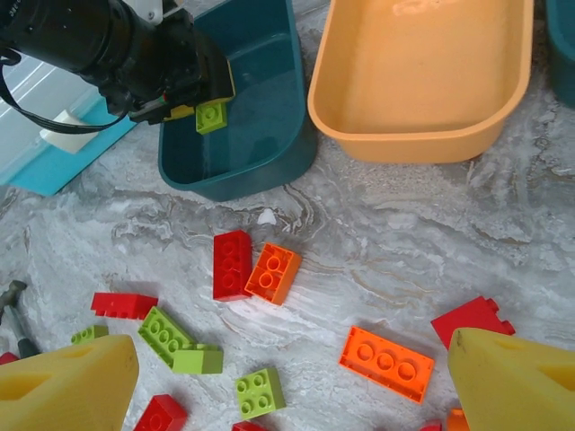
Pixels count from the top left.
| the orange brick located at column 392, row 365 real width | 3 cm |
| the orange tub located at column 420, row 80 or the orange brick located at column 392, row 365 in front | the orange brick |
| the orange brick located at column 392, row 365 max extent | 6 cm |
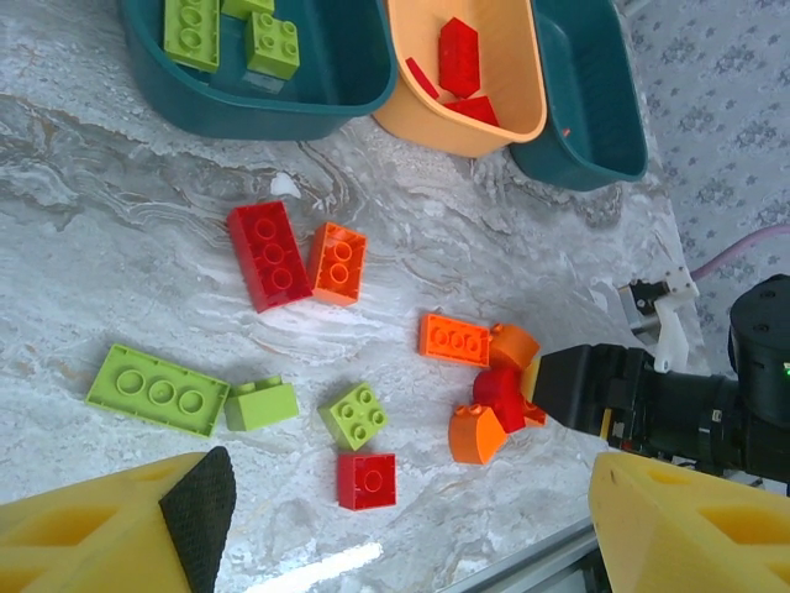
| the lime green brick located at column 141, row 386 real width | 3 cm |
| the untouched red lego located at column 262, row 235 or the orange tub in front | the untouched red lego |
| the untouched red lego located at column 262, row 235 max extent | 6 cm |
